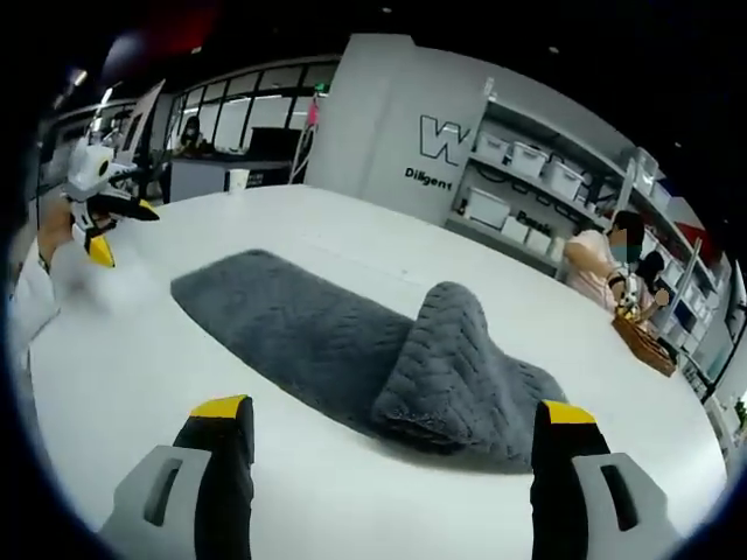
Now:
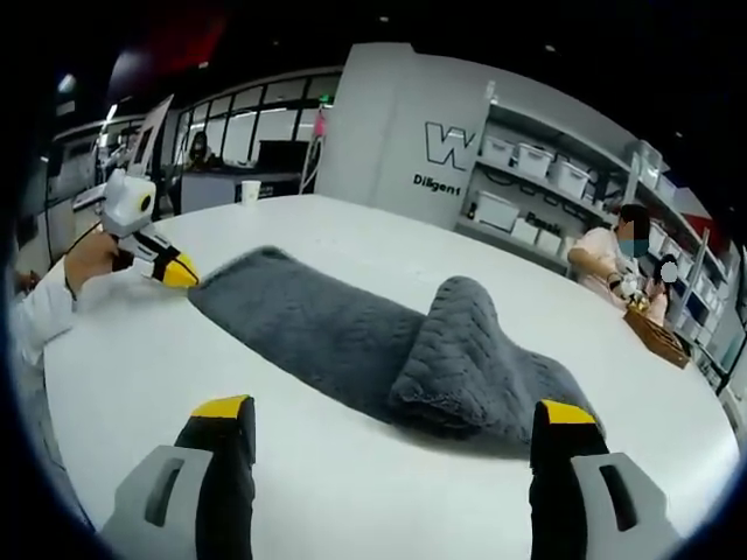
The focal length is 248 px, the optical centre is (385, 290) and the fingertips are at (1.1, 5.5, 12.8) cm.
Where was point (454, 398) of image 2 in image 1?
[440, 418]
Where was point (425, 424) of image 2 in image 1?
[409, 439]
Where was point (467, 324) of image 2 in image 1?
[456, 337]
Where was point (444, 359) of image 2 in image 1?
[430, 375]
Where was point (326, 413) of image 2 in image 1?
[308, 423]
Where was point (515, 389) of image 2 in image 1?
[502, 404]
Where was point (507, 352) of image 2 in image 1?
[494, 363]
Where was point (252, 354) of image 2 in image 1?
[234, 358]
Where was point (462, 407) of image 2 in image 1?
[448, 427]
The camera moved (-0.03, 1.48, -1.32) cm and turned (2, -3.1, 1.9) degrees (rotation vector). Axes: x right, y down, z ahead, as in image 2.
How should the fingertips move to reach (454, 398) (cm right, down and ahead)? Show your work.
Match in image 1: (440, 418)
Lens distortion: too large to triangulate
Depth ≈ 16.2 cm
Right of the camera ≈ 5.0 cm
Down from the camera ≈ 7.8 cm
From the fingertips = (right, down, depth) - fingertips = (5.0, 7.8, 16.2) - (1.1, 5.5, 12.8) = (3.9, 2.3, 3.4) cm
Between the fingers? no
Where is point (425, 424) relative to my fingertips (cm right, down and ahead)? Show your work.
Match in image 1: (409, 439)
Lens distortion: too large to triangulate
Depth ≈ 18.6 cm
Right of the camera ≈ 3.4 cm
Down from the camera ≈ 11.3 cm
From the fingertips = (right, down, depth) - fingertips = (3.4, 11.3, 18.6) - (1.1, 5.5, 12.8) = (2.3, 5.8, 5.8) cm
Between the fingers? no
